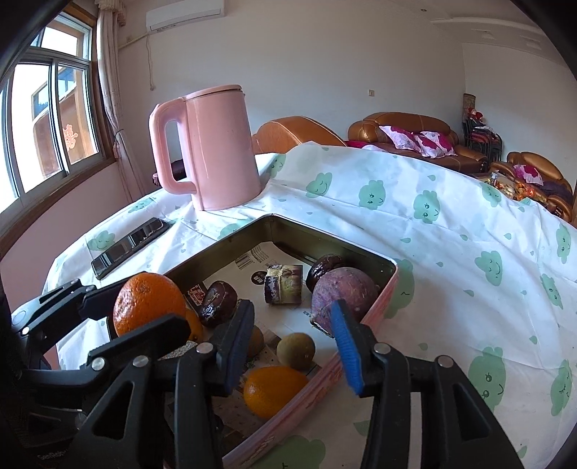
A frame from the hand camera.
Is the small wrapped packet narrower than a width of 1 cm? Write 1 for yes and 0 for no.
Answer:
0
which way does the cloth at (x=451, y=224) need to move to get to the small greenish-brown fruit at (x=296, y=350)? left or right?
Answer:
Left.
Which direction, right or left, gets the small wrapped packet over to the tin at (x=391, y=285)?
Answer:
Right.
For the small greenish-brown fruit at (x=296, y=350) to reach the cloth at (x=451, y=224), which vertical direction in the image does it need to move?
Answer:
Up.
